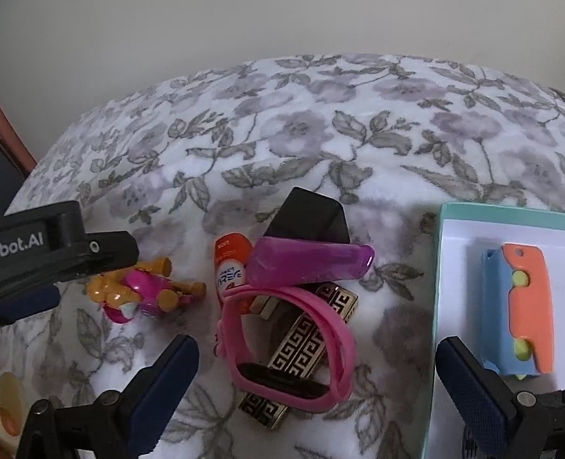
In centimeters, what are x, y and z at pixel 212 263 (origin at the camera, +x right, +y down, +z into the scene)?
(-4.7, 2.2, 18.7)

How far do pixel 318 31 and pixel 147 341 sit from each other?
1.400ft

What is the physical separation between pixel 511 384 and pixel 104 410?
0.17 metres

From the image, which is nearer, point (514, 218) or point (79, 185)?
point (514, 218)

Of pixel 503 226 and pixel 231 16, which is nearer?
pixel 503 226

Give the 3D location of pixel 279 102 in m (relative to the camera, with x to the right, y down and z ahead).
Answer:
(-0.006, -0.137, 0.288)

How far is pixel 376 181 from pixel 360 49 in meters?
0.29

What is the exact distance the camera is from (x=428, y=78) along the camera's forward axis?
0.855ft

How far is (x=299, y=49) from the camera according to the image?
375 millimetres

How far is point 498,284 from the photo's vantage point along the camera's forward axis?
0.11m

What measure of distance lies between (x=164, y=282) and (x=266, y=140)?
15.2 centimetres

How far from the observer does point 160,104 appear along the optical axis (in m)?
0.40

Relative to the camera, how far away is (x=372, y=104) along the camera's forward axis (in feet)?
0.81

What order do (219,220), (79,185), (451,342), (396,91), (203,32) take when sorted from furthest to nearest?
(203,32) > (79,185) > (396,91) > (219,220) > (451,342)

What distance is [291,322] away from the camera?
15.1cm

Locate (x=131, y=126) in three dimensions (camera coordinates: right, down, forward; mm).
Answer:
(-240, -164, 384)

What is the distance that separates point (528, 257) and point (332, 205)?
0.11 metres

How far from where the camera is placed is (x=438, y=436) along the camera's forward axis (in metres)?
0.09

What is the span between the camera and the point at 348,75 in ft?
0.97

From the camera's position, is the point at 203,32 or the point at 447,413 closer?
the point at 447,413

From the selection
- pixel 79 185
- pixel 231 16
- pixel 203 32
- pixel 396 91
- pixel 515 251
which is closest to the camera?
pixel 515 251

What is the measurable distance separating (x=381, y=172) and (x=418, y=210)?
0.119 feet

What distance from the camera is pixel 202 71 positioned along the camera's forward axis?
1.427ft
